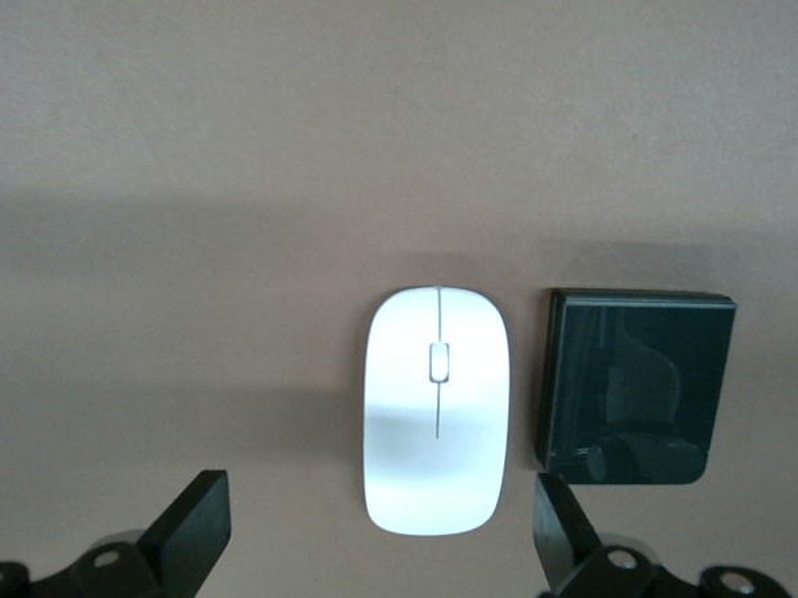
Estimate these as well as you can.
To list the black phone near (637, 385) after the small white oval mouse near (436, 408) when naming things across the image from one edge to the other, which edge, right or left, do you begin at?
left
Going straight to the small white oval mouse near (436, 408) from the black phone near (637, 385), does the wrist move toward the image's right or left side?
left
